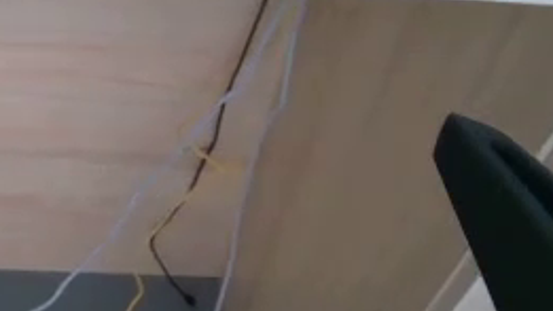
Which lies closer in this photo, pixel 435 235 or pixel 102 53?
pixel 435 235

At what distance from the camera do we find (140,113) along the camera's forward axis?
1002 mm

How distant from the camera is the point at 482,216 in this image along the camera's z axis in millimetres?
134

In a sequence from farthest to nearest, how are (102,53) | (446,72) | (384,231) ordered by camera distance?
(102,53) > (384,231) > (446,72)

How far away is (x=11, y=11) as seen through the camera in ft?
2.79

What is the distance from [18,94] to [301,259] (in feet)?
1.48

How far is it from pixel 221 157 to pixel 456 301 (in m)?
0.57

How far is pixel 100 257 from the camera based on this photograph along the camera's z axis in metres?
1.23

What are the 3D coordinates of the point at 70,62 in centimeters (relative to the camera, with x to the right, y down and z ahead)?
(-28.0, -12.6, 91.9)

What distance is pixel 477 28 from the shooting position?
548 mm

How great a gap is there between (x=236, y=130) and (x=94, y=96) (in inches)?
8.47

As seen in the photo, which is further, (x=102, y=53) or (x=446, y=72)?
(x=102, y=53)

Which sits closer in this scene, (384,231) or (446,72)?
(446,72)

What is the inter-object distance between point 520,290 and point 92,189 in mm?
1037

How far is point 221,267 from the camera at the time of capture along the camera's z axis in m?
1.28

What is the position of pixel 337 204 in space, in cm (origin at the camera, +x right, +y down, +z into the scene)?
(6.0, 5.3, 77.5)

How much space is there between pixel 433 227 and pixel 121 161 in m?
0.60

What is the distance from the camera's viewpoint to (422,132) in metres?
0.61

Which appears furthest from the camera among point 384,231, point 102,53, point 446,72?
point 102,53

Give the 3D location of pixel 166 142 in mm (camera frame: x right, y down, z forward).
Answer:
(-169, -17, 1051)

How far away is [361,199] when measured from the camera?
2.378 ft

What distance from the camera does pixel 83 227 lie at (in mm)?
1163

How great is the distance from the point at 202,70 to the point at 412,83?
1.307ft
